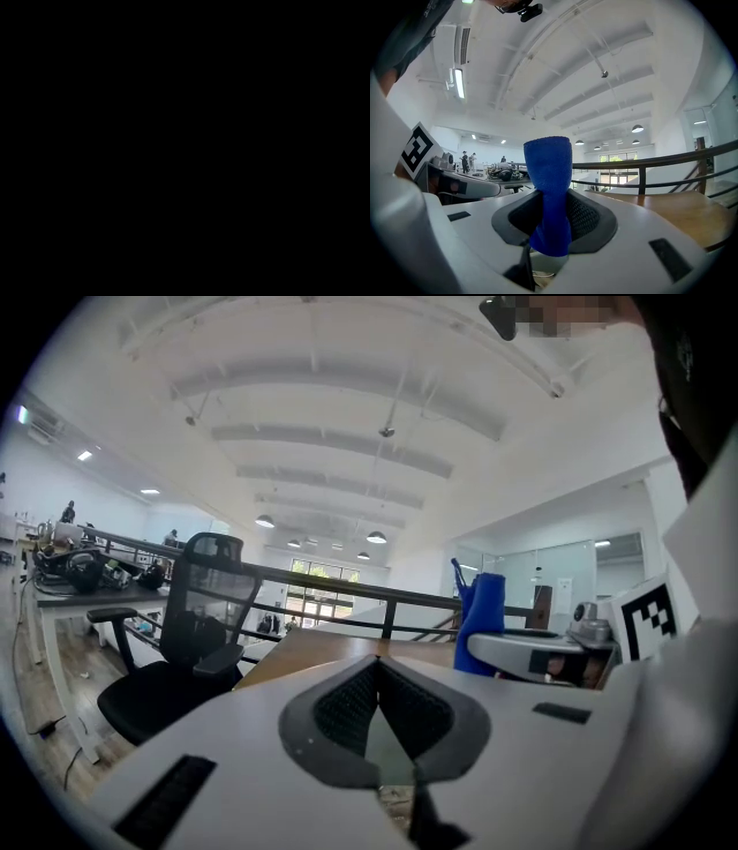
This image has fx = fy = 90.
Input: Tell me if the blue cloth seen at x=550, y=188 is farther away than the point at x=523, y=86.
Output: Nope.
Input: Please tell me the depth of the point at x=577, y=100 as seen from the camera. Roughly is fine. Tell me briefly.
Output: The point at x=577, y=100 sits about 3.5 meters away.
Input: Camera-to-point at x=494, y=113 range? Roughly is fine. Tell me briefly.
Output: I'd say 3.3 meters.
